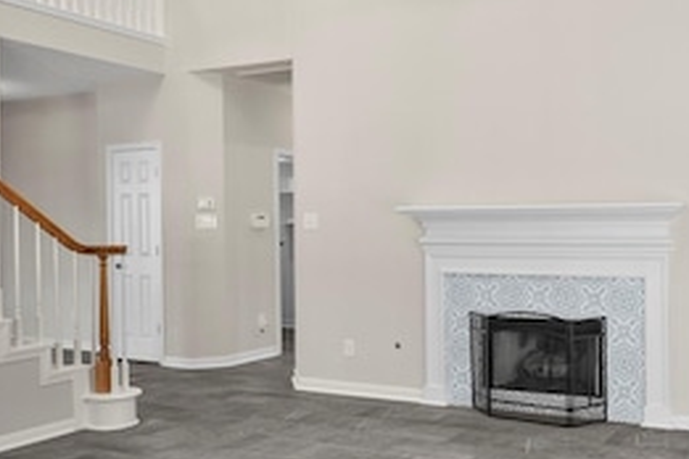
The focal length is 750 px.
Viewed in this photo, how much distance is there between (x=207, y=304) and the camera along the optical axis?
7.43 metres

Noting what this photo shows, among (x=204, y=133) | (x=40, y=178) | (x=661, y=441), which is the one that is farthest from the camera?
(x=40, y=178)

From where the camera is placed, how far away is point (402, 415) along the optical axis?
16.8ft

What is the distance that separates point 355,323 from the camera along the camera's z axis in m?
5.92

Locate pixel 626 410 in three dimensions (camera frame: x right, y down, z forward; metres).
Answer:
(1.81, 1.16, 4.49)

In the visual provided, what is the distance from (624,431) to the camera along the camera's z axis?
431cm

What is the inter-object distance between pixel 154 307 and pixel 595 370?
4584mm

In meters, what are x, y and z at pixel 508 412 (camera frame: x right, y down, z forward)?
(1.11, 1.25, 4.90)

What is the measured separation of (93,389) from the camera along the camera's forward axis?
5.28 m

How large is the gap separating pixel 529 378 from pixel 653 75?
217 cm

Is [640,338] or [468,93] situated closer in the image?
[640,338]

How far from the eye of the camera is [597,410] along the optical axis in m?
4.59

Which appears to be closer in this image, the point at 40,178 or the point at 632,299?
the point at 632,299

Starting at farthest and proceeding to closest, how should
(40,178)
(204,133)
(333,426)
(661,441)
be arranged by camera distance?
(40,178) > (204,133) > (333,426) > (661,441)

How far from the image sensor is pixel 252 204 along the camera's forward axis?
7706 millimetres

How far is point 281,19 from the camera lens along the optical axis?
6.59 meters

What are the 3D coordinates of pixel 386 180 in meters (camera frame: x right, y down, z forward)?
(0.36, -0.35, 5.79)

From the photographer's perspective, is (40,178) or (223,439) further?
(40,178)

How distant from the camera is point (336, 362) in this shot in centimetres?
601

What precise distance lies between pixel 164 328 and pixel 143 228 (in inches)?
38.9

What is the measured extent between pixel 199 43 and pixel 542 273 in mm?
3928

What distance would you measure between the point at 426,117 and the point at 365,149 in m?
0.58

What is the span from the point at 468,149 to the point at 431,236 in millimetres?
674
